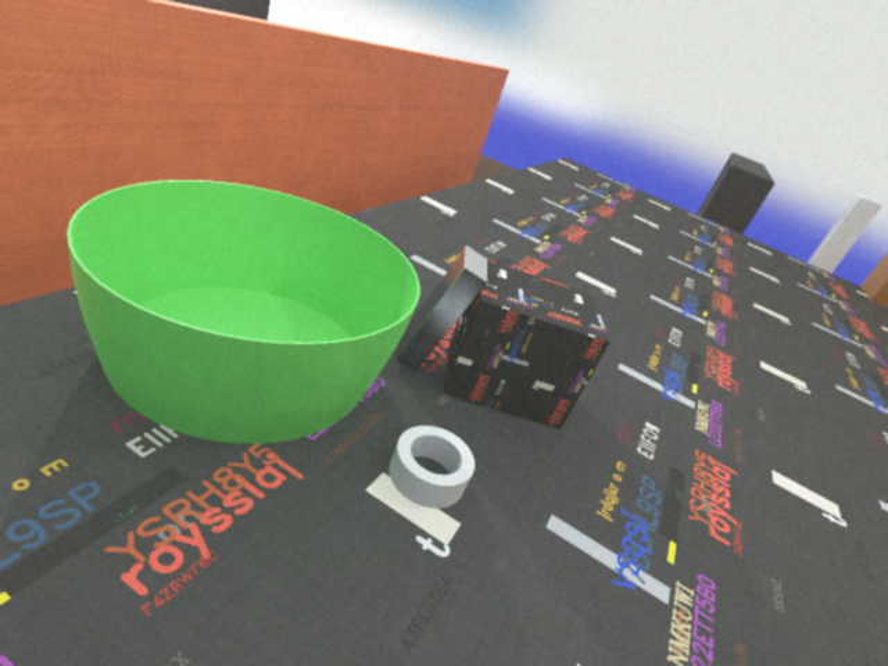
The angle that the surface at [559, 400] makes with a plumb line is 0 degrees.
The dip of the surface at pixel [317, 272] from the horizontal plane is 77 degrees.
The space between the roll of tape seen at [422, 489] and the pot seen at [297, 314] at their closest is 0.036 metres.
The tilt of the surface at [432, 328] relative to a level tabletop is 90 degrees.
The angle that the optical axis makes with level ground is 29 degrees.
